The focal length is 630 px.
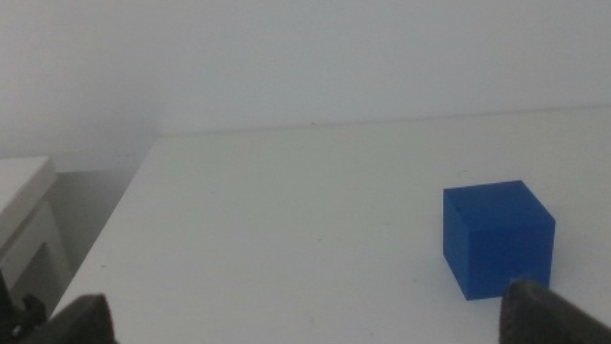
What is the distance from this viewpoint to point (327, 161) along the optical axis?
580mm

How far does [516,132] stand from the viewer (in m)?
0.594

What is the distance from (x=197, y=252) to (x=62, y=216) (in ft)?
1.057

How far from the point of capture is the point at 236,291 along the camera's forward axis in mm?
420

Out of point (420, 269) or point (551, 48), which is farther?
point (551, 48)

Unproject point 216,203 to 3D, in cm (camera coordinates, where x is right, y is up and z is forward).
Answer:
(-7.5, -2.7, 53.1)

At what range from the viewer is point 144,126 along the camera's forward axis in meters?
0.661

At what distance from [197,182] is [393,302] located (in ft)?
0.796

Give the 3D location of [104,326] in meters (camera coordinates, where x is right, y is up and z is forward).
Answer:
(-0.035, -0.027, 0.111)

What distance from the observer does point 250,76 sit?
2.063 feet

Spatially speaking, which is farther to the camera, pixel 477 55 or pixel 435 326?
pixel 477 55

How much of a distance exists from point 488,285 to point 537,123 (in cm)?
27.5

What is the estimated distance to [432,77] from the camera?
62.2 centimetres

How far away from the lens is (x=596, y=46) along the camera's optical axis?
0.602 metres

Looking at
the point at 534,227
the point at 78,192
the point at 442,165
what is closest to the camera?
the point at 534,227

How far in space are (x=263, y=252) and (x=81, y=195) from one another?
1.091 ft

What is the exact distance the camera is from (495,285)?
1.259 ft

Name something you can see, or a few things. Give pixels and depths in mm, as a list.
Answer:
- blue cube [498,241]: 368 mm
